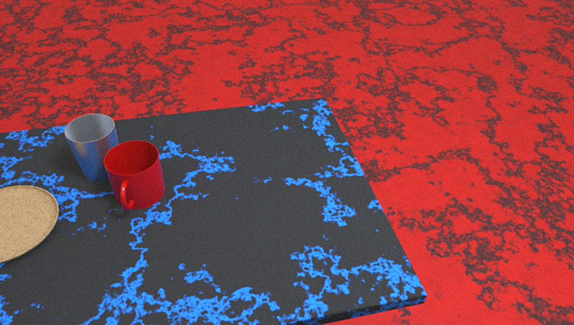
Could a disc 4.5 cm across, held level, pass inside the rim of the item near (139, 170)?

yes

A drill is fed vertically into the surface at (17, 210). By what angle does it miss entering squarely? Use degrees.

0

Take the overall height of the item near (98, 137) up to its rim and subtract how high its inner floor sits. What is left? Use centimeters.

10.9

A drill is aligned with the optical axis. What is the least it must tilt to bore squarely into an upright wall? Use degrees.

42

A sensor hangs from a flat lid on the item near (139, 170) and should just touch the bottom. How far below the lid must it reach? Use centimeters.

9.0

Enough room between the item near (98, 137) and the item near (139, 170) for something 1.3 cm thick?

yes

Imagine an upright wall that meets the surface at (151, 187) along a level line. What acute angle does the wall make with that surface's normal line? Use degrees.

89

